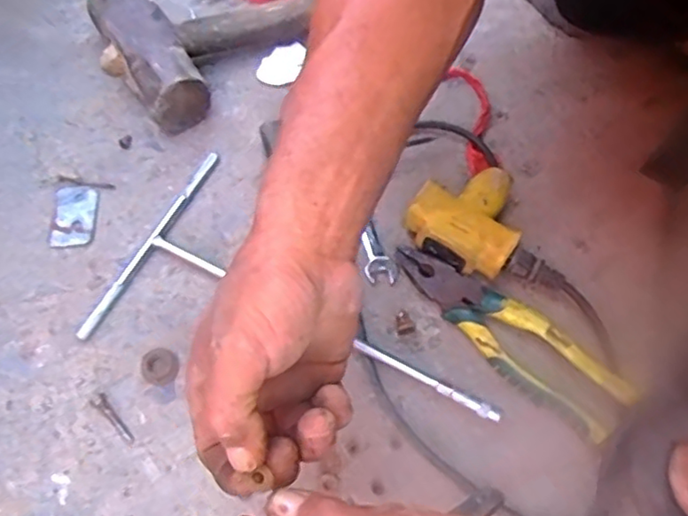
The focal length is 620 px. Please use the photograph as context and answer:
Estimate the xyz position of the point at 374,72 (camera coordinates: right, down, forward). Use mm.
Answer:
(16, -96, 323)

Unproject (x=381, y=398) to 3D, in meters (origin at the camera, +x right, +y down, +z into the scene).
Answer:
(0.027, 0.099, 0.438)

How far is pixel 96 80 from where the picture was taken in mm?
565

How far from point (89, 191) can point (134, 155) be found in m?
0.048

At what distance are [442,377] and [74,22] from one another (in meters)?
0.483

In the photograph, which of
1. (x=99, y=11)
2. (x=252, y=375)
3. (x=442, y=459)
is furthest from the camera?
(x=99, y=11)

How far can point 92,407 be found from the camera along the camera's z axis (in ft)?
1.406

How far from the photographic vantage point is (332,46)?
32.0 centimetres

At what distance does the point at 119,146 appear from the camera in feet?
1.728

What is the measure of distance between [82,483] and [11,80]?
36.3cm

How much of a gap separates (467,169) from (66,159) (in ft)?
1.107

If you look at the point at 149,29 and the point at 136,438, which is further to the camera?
the point at 149,29

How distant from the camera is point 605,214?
1.712 feet

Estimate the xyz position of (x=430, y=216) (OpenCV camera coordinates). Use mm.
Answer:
(65, -31, 470)

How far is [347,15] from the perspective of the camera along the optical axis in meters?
0.321

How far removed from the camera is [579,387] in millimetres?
441

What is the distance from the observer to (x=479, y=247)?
0.466 m

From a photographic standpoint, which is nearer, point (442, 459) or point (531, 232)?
point (442, 459)

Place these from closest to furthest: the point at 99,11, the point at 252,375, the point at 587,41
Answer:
the point at 252,375, the point at 99,11, the point at 587,41

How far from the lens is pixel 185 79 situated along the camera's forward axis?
0.496 metres

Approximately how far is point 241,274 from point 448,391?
8.00 inches

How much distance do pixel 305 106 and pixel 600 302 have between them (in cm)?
29.7

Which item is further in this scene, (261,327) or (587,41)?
(587,41)
